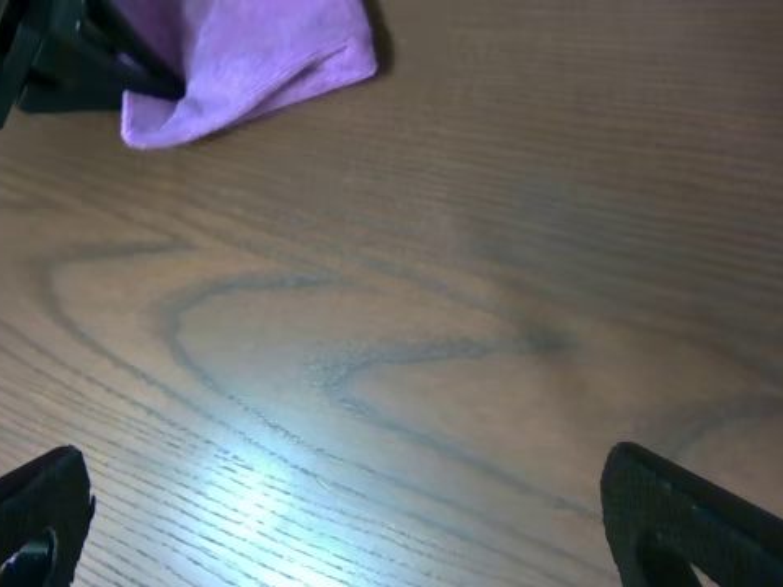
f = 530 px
claw alignment to the cloth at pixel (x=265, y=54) (inches; positive means right and down): [-1.6, -2.7]
TCP approach distance the cloth (inches): 9.2
